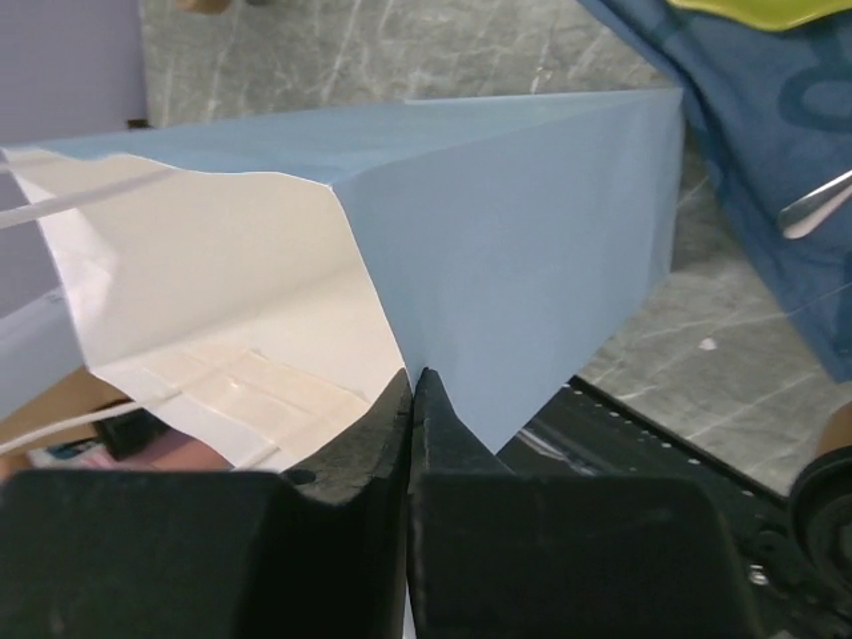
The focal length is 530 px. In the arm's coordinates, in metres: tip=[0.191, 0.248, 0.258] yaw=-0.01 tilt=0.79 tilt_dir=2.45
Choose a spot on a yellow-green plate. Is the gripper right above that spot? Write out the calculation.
Yellow-green plate: at (767, 20)
Where the gripper would land: (540, 304)
Gap right in the image: about 0.033 m
Gap up in the image: about 0.107 m
Image right, in the arm's axes = (cos(yaw), sin(yaw)) = (cos(-0.01), sin(-0.01)) = (1.000, -0.010)
Image up, in the arm's axes = (-sin(yaw), cos(yaw)) = (0.010, 1.000)
Move = gap right * image right + gap up * image up = 0.033 * (1.000, -0.010) + 0.107 * (0.010, 1.000) = (0.034, 0.107) m
Target = tip + move = (0.191, 0.248) + (0.034, 0.107) = (0.225, 0.355) m
Distance to move = sqrt(0.034^2 + 0.107^2) = 0.112 m
Lined up (within 0.02 m)? 0.112 >= 0.02, so no
